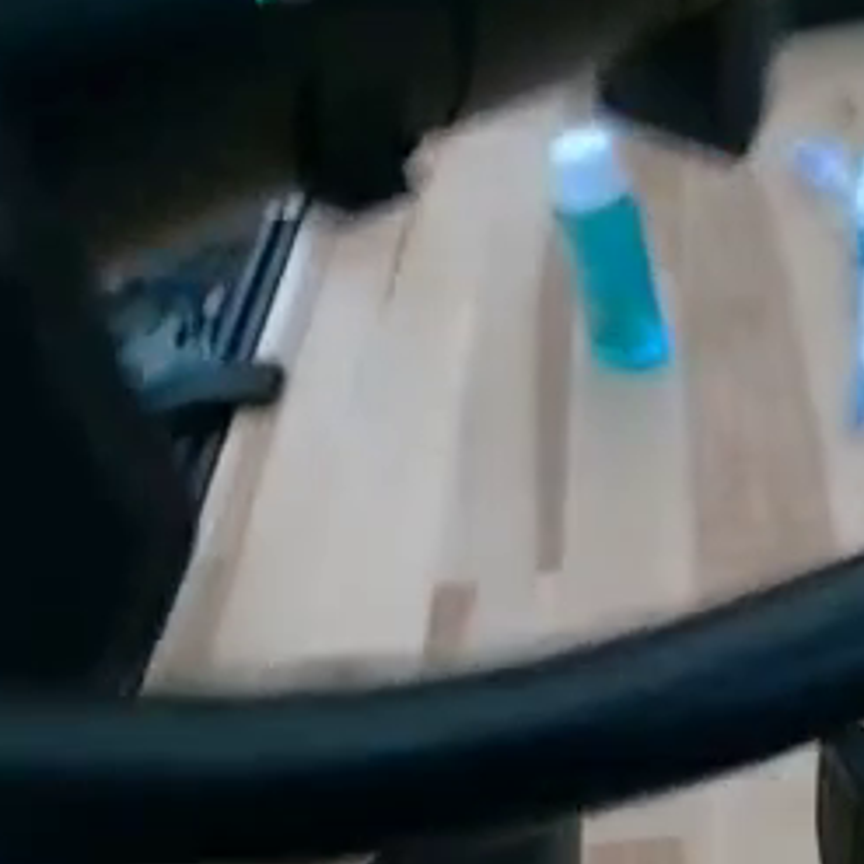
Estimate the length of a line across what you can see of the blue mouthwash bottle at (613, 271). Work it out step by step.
Actual size ≈ 9.0 cm
Edge pixels: (577, 131), (638, 368)
Apparent size = √((638 - 577)² + (368 - 131)²) = 245 px
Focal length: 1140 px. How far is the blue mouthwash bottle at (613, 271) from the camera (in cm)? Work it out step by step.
Depth = focal length × actual size / apparent size = 1140 × 9.0 / 245 = 41.9 cm
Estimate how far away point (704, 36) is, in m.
0.170
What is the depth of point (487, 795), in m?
0.056
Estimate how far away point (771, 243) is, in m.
0.486
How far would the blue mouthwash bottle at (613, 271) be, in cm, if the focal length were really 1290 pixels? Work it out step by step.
Depth = focal length × actual size / apparent size = 1290 × 9.0 / 245 = 47.4 cm
